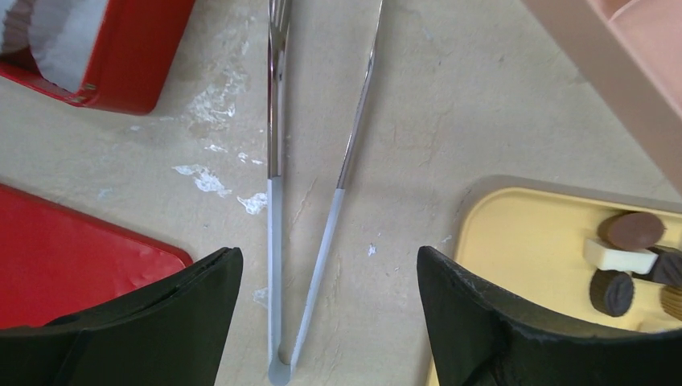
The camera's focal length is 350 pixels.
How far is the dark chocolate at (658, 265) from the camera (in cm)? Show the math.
Actual size ≈ 2.5 cm
Edge pixels: (656, 282), (662, 246)
Size in the image = √((662 - 656)² + (282 - 246)²) = 36 px
Distance from the camera = focal length × actual size / size in the image = 350 × 2.5 / 36 = 24.3 cm
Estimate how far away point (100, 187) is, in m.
0.24
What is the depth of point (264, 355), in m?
0.26
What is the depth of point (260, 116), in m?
0.23
